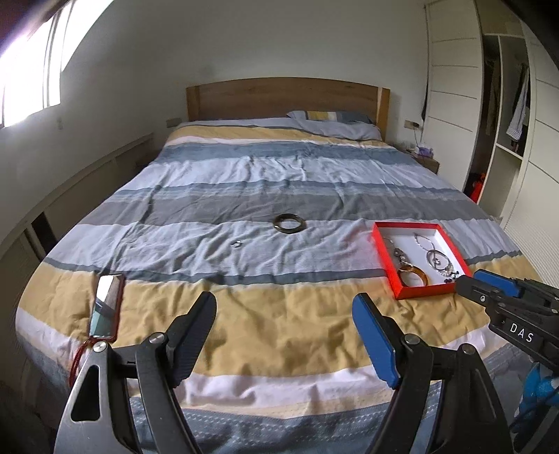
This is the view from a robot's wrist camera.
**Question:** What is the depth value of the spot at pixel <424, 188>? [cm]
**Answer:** 76.0 centimetres.

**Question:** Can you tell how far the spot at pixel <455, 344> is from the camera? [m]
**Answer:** 0.256 metres.

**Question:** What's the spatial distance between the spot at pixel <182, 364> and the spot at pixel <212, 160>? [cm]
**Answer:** 105.9 centimetres.

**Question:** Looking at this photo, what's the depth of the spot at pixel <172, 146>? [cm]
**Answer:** 122.2 centimetres.

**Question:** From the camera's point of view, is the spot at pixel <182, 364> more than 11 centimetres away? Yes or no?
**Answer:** No.

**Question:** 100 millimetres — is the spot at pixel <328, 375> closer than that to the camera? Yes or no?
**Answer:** No.

